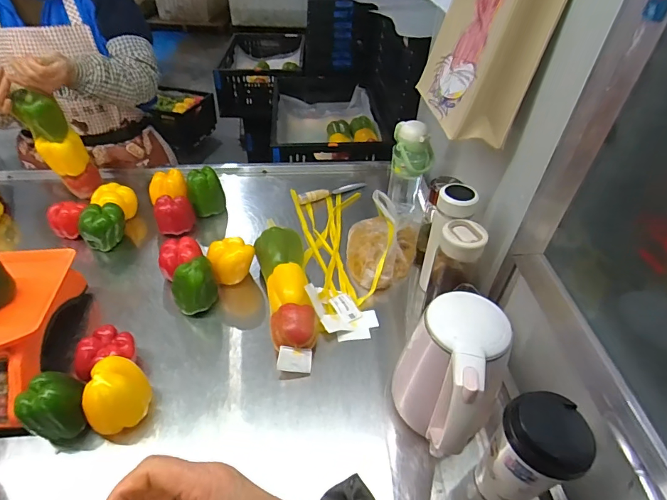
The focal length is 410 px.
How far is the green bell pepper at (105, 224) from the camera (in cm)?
91.2
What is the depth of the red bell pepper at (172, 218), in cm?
95.1
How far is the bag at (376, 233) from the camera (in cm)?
87.8
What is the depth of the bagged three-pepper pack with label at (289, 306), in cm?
77.3
